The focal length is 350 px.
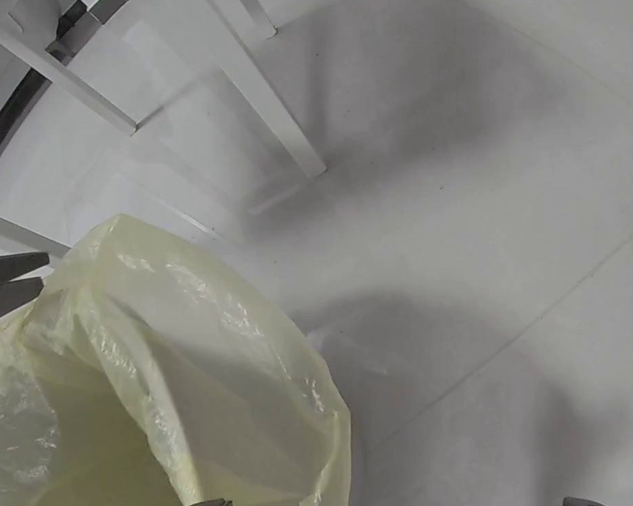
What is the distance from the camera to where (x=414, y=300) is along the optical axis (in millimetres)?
333

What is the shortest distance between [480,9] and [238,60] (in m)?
0.389

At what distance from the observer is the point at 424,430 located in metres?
0.281

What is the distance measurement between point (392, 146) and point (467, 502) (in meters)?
0.386

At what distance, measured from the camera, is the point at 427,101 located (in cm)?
42.1

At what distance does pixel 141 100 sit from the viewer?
773mm

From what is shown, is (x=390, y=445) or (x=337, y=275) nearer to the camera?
(x=390, y=445)

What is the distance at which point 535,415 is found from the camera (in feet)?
0.795

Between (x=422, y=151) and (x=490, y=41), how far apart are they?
208mm

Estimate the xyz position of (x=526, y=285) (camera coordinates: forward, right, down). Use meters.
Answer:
(0.289, 0.191, 0.024)

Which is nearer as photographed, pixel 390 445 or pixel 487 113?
pixel 390 445

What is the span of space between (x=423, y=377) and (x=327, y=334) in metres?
0.109

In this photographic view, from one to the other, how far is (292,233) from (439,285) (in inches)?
7.28

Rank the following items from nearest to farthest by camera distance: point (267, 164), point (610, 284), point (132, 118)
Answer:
1. point (610, 284)
2. point (267, 164)
3. point (132, 118)

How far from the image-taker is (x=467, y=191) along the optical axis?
35.2 cm

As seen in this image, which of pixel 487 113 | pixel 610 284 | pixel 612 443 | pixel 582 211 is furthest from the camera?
pixel 487 113

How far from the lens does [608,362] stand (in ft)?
0.753

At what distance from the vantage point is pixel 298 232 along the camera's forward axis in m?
0.425

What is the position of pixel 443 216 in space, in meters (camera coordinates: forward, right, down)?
(0.353, 0.128, -0.041)

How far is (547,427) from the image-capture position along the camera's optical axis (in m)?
0.234

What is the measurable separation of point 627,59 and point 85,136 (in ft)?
3.632

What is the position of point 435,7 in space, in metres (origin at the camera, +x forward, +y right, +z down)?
(0.493, 0.164, -0.389)

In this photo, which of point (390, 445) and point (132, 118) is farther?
point (132, 118)
